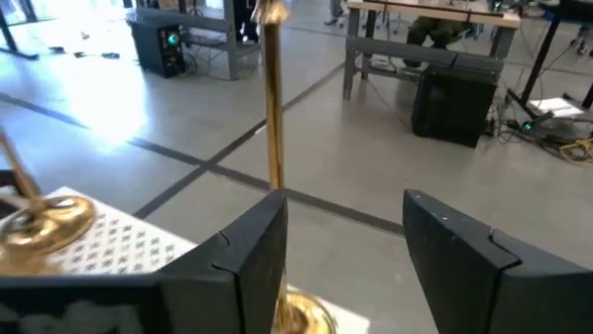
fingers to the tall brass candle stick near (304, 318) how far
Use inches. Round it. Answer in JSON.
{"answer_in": 5}

